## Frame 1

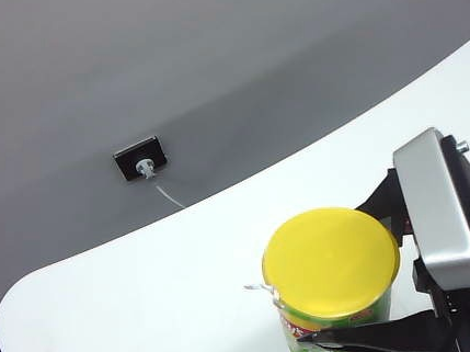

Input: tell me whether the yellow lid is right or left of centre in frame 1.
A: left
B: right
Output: B
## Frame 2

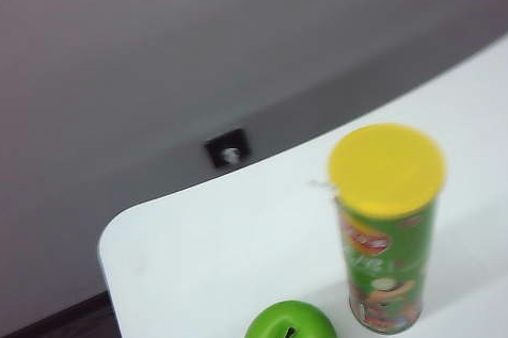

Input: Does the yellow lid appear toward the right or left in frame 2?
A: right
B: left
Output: A
